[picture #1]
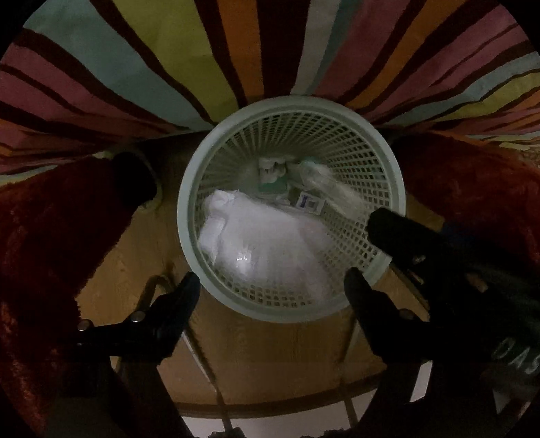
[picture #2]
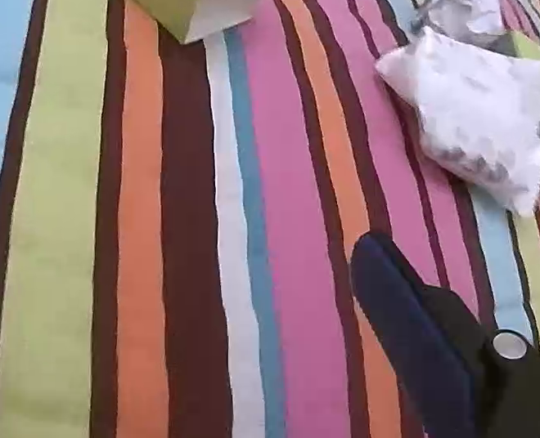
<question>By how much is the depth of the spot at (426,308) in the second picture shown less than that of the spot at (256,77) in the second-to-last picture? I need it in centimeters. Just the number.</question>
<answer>2.8</answer>
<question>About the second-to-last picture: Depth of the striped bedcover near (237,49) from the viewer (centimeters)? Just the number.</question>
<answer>8.4</answer>
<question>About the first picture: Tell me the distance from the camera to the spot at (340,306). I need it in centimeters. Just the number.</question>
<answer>23.7</answer>
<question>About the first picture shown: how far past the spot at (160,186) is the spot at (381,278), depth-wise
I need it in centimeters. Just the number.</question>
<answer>13.4</answer>
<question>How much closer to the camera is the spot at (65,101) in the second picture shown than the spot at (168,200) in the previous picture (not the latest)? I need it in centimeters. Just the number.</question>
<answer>21.7</answer>
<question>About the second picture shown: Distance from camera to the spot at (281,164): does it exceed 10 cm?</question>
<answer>yes</answer>
